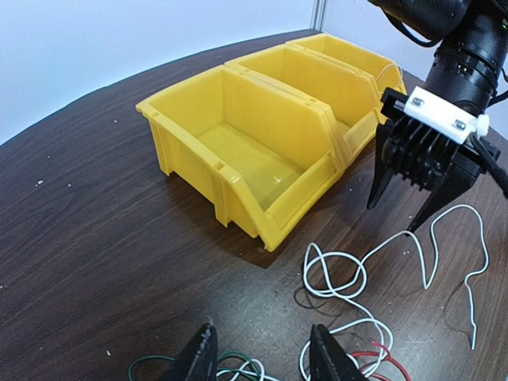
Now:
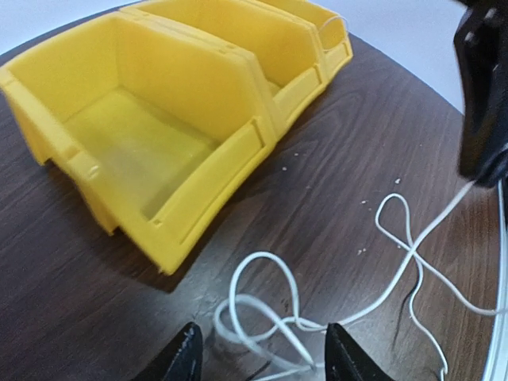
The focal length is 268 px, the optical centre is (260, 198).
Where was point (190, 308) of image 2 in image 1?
[281, 278]
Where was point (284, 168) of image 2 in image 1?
[350, 189]
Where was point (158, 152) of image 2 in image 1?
[258, 173]
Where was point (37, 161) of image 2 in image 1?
[165, 172]
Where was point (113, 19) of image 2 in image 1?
[221, 71]
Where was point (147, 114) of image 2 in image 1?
[248, 145]
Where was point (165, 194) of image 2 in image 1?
[265, 202]
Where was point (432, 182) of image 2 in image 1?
[472, 204]
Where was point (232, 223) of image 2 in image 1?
[312, 225]
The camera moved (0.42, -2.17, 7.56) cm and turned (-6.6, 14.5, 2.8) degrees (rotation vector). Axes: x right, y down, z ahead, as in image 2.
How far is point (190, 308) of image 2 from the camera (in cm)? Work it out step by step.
Same point in image 1: (281, 278)
Lens distortion: too large to triangulate
Depth ≈ 14.5 cm
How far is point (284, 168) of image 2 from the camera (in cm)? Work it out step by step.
Same point in image 1: (350, 189)
Lens distortion: small
Without the rotation = (350, 189) rotated by (6.6, -14.5, -2.8) degrees = (278, 156)
Shift in y = 156 - 168 = -12 px
Pixels from centre = 156 - 198 = -42 px
Depth = (focal length × move down - pixels from centre × move ahead) / shift = (268 × (-2.17) - (-42) × 7.56) / (-12) = (-581.56 - (-317.52)) / (-12) = -264.04 / (-12) = 22.0 cm
